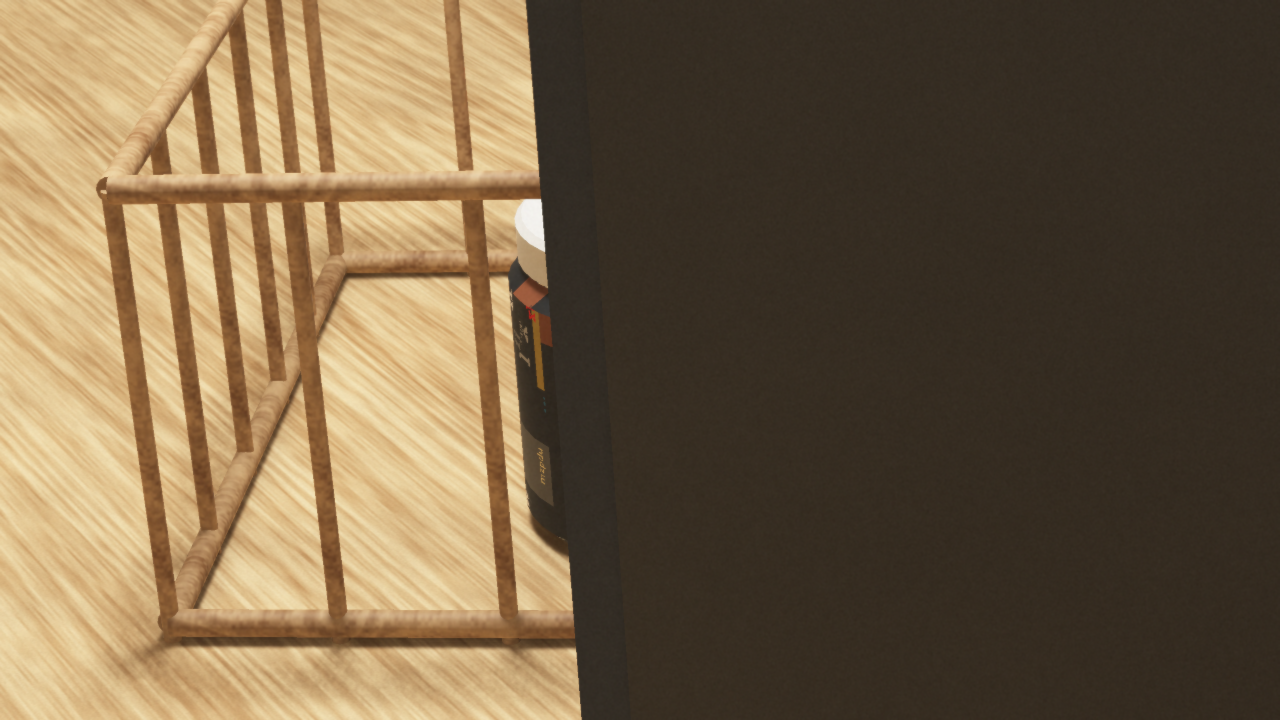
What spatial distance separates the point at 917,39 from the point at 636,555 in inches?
4.14

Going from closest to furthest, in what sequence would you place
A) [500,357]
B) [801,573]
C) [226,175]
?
1. [801,573]
2. [226,175]
3. [500,357]

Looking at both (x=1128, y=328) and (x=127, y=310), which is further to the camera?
(x=127, y=310)

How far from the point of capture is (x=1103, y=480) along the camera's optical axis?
0.51m

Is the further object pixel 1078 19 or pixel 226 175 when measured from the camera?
pixel 226 175

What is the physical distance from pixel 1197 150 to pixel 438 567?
1.613 feet

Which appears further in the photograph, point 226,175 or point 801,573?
point 226,175

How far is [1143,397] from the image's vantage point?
0.51 metres

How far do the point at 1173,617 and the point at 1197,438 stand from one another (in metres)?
0.03

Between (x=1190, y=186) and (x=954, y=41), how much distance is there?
4.2 cm

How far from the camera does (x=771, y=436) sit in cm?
52.4

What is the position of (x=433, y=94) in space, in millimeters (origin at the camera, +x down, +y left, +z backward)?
(-107, 83, -1298)

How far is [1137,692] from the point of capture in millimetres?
530

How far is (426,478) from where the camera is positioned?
1.00 metres

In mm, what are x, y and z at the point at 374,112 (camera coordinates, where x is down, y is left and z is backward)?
(-98, 105, -1283)

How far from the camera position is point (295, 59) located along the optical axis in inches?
52.91

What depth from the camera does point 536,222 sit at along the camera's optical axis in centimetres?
92.4

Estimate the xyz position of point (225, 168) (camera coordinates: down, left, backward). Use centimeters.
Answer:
(-7.3, 15.9, -123.9)

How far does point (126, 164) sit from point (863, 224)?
1.320 feet

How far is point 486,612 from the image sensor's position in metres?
0.90

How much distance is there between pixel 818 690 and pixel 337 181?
1.112 ft

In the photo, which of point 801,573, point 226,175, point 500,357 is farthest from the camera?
point 500,357

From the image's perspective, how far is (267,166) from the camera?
123.8cm
